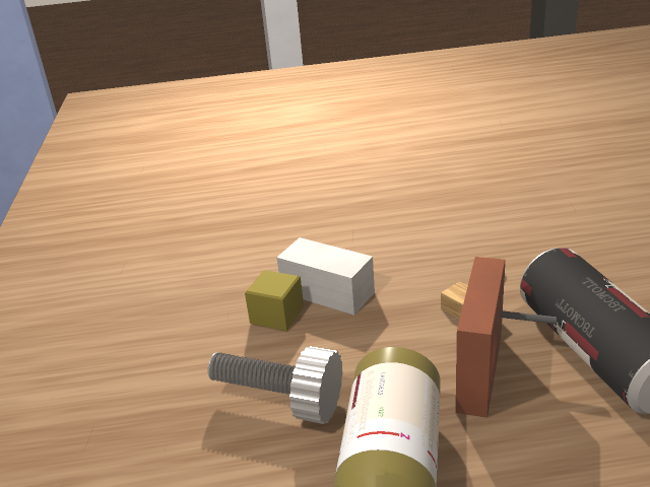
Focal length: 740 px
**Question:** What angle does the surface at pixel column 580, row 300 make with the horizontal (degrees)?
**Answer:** 36°

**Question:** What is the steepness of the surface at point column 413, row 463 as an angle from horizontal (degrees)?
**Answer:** 36°

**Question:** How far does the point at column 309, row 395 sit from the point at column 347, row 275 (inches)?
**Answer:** 5 inches

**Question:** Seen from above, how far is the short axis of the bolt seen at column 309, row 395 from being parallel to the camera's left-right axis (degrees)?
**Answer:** 68°

